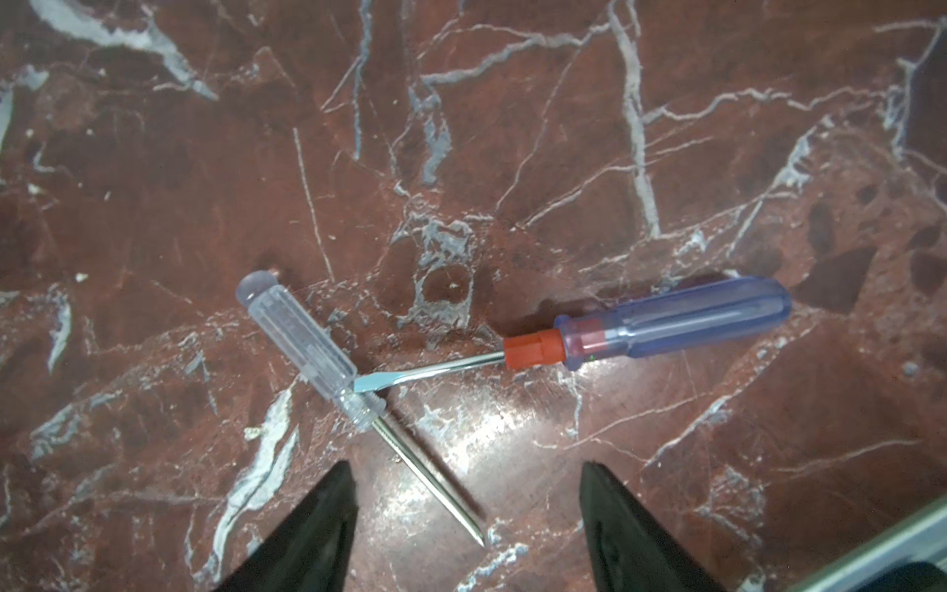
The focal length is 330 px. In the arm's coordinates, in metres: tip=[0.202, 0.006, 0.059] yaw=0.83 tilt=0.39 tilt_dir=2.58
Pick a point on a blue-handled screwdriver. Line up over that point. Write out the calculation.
Blue-handled screwdriver: at (672, 319)
Spot straight below the gripper: (475, 405)
Offset right in the picture ≈ 0.072 m
Offset up in the picture ≈ 0.040 m
Picture right, in the arm's axes = (cos(yaw), sin(yaw)) = (cos(0.83), sin(0.83)) = (0.675, 0.738)
Picture up, in the arm's axes = (-sin(yaw), cos(yaw)) = (-0.738, 0.675)
Move = offset right × picture right + offset up × picture up = 0.072 × (0.675, 0.738) + 0.040 × (-0.738, 0.675) = (0.019, 0.080) m
New position = tip + move = (0.202, 0.006) + (0.019, 0.080) = (0.221, 0.086) m
Distance to move = √(0.019² + 0.080²) = 0.082 m
Lined up before the move (within 0.02 m)? 0.082 ≥ 0.02, so no
